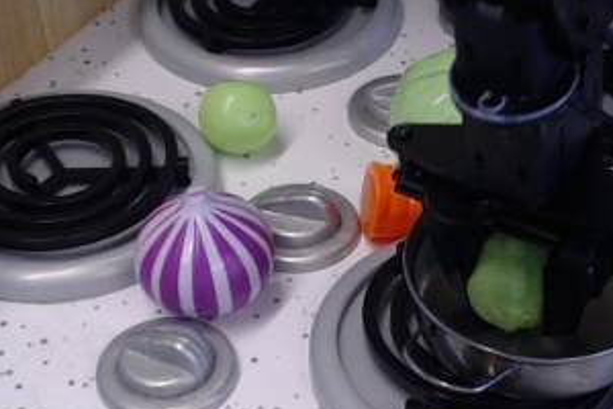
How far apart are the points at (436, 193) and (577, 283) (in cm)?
5.9
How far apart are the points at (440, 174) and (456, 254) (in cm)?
3.2
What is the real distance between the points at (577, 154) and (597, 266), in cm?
3.9
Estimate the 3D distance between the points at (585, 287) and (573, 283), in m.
0.004
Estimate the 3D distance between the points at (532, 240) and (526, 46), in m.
0.094
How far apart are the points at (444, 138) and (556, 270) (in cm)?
6.1
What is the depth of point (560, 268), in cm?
41.9
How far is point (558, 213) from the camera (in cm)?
40.5
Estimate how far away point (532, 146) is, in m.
0.385
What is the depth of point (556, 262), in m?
0.418
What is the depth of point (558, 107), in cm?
37.3
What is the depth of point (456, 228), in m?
0.442
